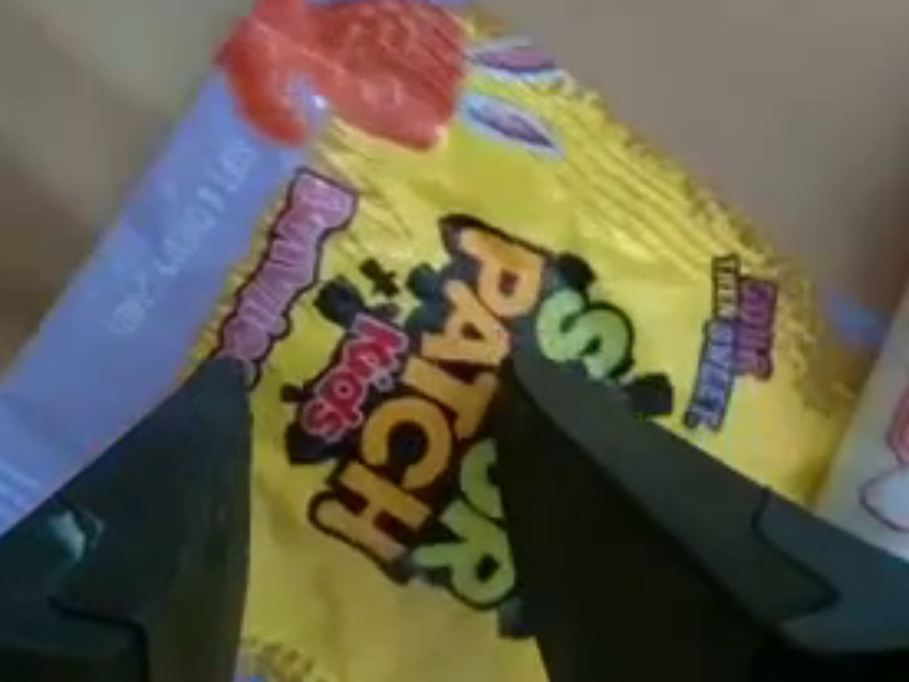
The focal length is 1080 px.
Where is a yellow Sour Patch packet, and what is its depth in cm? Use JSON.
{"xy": [403, 212], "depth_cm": 11.8}
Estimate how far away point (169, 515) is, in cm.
7.2
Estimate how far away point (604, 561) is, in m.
0.082
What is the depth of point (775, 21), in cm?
11.9
